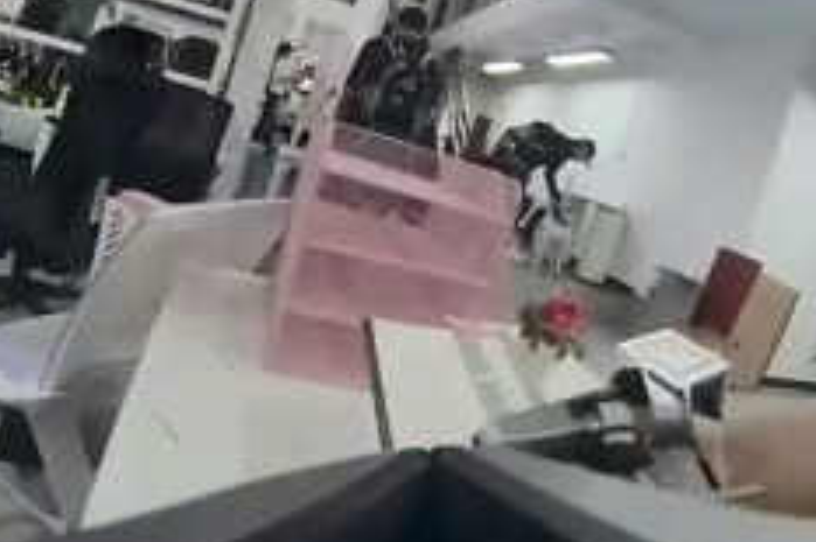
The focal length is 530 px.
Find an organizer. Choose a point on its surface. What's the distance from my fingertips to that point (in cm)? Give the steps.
Where the fingertips would meet: pixel (450, 442), depth ≈ 11.0 cm
Organizer: pixel (358, 257), depth ≈ 58.5 cm
Forward = object depth - fingertip depth = 58.5 - 11.0 = 47.5 cm
Right of the fingertips ≈ -7.0 cm
Down from the fingertips ≈ 1.0 cm
Distance = √(forward² + right² + down²) = √(47.5² + (-7.0)² + 1.0²) = 48.0 cm
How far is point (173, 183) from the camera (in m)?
2.33
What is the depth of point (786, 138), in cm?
361.0
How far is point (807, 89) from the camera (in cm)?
360.7
